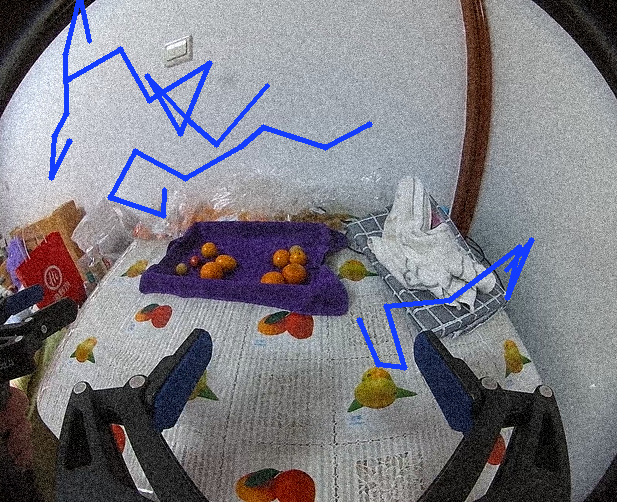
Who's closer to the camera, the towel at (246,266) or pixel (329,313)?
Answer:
Pixel (329,313), it seems.
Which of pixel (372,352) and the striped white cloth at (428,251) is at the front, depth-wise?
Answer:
Pixel (372,352) is the nearer one.
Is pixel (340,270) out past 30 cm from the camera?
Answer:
yep
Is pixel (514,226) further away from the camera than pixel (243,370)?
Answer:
yep
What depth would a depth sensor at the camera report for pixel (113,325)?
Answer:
About 31.9 cm from the camera.
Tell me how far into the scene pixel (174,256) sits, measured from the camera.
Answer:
Looks like 44.8 cm.
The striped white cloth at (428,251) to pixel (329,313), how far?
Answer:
Approximately 19.2 cm.
